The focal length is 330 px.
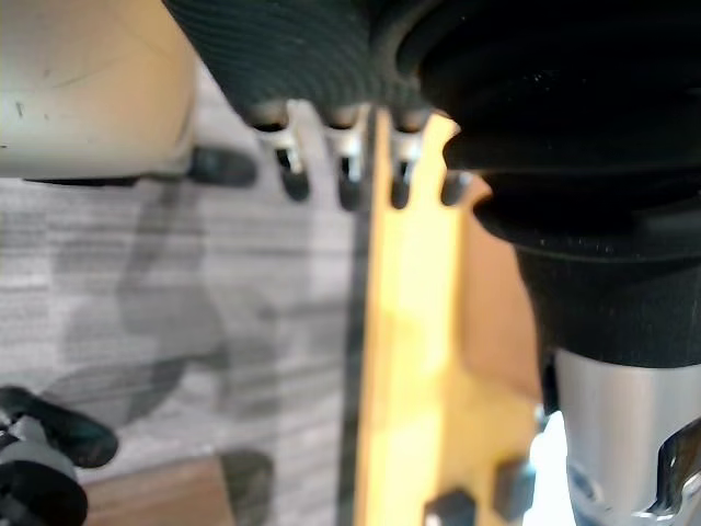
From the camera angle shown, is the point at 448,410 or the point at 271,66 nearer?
the point at 271,66

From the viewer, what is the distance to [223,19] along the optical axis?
69 millimetres

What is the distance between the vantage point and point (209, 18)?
0.070 meters

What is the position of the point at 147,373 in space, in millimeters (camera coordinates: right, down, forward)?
(-338, 158, 526)

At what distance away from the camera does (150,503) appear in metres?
0.478

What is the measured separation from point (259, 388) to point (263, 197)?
13.84 inches

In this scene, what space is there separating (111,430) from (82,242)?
0.286 metres

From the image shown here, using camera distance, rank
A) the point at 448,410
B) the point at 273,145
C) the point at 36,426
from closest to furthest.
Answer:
1. the point at 273,145
2. the point at 36,426
3. the point at 448,410

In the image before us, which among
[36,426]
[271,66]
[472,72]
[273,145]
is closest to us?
[472,72]

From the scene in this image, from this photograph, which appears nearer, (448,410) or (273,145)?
(273,145)

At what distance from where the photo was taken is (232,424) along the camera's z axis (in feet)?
1.982

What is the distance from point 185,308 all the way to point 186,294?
24 mm

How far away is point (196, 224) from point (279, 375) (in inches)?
12.40

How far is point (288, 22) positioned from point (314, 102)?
0.026 m

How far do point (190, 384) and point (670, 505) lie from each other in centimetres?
60.8

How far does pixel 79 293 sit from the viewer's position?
0.476m

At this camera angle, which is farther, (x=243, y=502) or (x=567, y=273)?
(x=243, y=502)

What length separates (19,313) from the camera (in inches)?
17.57

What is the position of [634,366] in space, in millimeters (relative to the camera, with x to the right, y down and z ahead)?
(59, 20, 72)

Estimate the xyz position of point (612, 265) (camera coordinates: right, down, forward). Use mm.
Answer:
(50, -1, 66)

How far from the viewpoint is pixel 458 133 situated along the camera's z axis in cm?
7.5

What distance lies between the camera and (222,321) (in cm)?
57.5

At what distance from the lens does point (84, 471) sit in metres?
0.496
